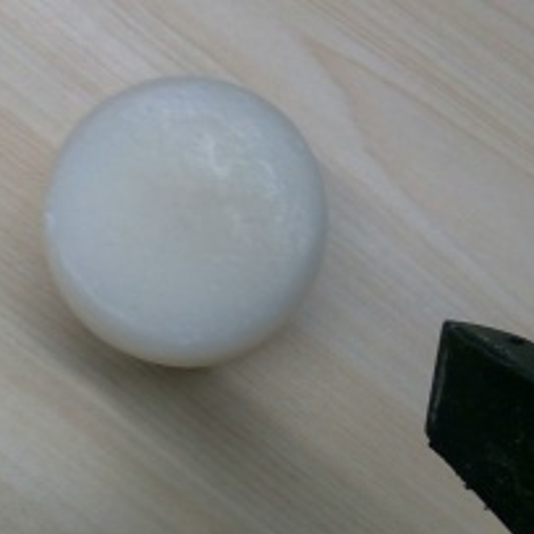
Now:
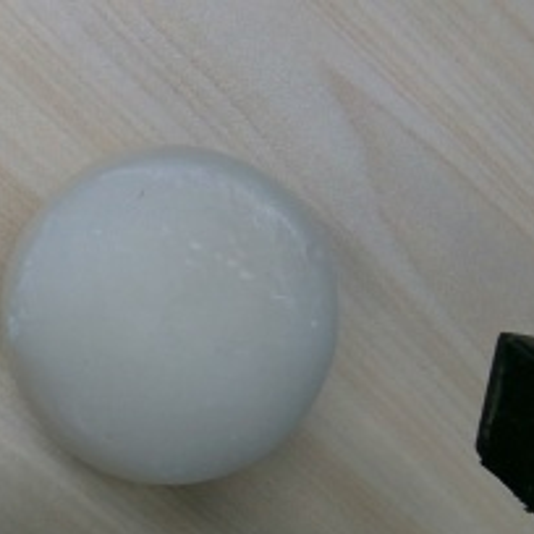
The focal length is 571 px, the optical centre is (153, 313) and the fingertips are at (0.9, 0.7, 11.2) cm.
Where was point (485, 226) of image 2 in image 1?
[466, 153]
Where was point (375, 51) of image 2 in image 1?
[345, 19]
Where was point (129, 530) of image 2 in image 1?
[167, 450]
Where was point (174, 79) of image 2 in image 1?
[176, 56]
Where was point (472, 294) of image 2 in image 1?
[461, 213]
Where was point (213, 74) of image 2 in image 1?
[208, 49]
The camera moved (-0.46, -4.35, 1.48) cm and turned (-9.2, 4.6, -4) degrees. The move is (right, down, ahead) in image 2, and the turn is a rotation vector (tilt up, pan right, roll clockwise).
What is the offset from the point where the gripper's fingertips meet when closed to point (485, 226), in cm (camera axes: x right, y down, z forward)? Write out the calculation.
Same point in image 1: (466, 153)
Lens distortion: small
With the camera's turn undone = (466, 153) rotated by (9.2, -4.6, 4) degrees = (438, 79)
Disparity in y = 79 − 226 = -147 px
Pixels from centre = 79 − 313 = -234 px
Depth = (focal length × move down − pixels from centre × move ahead) ÷ disparity = (571 × (-4.35) − (-234) × 1.48) ÷ (-147) = (-2483.85 − (-346.32)) ÷ (-147) = -2137.53 ÷ (-147) = 14.5 cm
Right of the camera = (x − centre x) × depth ÷ focal length = (485 − 153) × 14.5 ÷ 571 = 8.4 cm
Down from the camera = (y − centre y) × depth ÷ focal length = (226 − 313) × 14.5 ÷ 571 = -2.2 cm
From the fingertips = (right, down, depth) − fingertips = (8.4, -2.2, 14.5) − (0.9, 0.7, 11.2) = (7.5, -2.9, 3.3) cm
Between the fingers? no
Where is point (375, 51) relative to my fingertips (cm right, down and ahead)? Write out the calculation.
Same point in image 1: (345, 19)
Lens distortion: small
With the camera's turn undone = (345, 19) rotated by (9.2, -4.6, 4) degrees = (336, -84)
Disparity in y = -84 − 51 = -135 px
Pixels from centre = -84 − 313 = -397 px
Depth = (focal length × move down − pixels from centre × move ahead) ÷ disparity = (571 × (-4.35) − (-397) × 1.48) ÷ (-135) = (-2483.85 − (-587.56)) ÷ (-135) = -1896.29 ÷ (-135) = 14.0 cm
Right of the camera = (x − centre x) × depth ÷ focal length = (375 − 153) × 14.0 ÷ 571 = 5.4 cm
Down from the camera = (y − centre y) × depth ÷ focal length = (51 − 313) × 14.0 ÷ 571 = -6.4 cm
From the fingertips = (right, down, depth) − fingertips = (5.4, -6.4, 14.0) − (0.9, 0.7, 11.2) = (4.5, -7.1, 2.8) cm
Between the fingers? no
